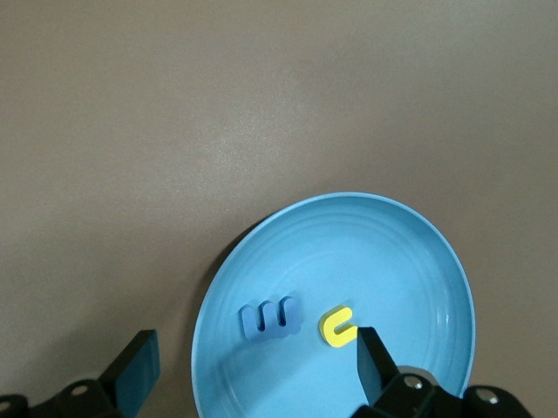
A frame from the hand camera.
> How much distance separates the camera from the sky-blue plate at (x=410, y=262)?
The depth is 0.242m.
> From the camera's point of view, is the spot at (x=436, y=336) or the spot at (x=40, y=361) farther away?
I'd go with the spot at (x=436, y=336).
> Let me know the depth of the spot at (x=352, y=210).
It's about 0.224m away.
> If I'm looking through this camera, how far away is the spot at (x=199, y=113)?
The spot at (x=199, y=113) sits about 0.214m away.
> Can you tell how far the spot at (x=266, y=338) is from the camera?
Roughly 0.212m from the viewpoint.
